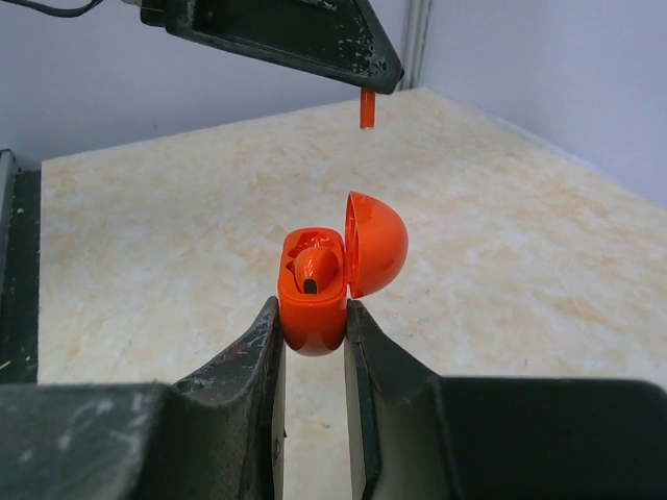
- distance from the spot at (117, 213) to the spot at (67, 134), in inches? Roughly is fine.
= 10
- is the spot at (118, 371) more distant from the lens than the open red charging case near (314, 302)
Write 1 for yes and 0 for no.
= 1
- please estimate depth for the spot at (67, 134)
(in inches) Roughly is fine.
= 25
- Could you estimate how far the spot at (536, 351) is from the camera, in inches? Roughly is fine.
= 14
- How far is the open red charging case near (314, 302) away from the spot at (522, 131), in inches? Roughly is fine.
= 27
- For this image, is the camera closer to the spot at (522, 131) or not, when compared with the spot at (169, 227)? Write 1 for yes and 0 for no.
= 0
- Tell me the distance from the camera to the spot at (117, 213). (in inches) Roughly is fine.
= 20
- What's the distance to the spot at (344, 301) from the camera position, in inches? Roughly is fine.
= 5
